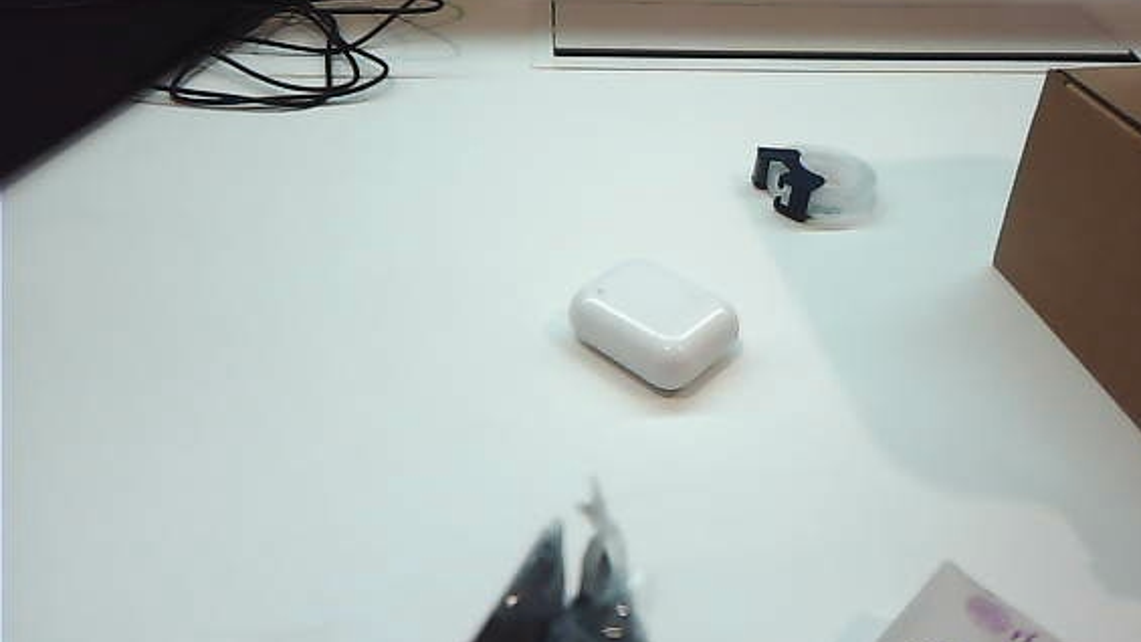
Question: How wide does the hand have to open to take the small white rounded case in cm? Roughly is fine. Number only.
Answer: 5

